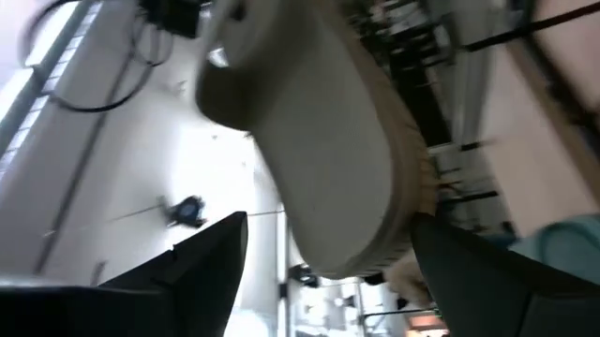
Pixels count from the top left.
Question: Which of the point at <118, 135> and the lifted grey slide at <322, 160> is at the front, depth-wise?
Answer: The lifted grey slide at <322, 160>.

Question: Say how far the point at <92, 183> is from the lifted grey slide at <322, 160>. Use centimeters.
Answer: About 228.8 cm.

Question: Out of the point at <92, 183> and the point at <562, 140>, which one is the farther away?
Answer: The point at <92, 183>.

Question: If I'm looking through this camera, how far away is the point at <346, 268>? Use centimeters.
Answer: About 12.6 cm.

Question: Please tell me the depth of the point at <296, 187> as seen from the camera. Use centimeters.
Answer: About 16.2 cm.

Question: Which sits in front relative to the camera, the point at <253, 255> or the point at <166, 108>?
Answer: The point at <166, 108>.

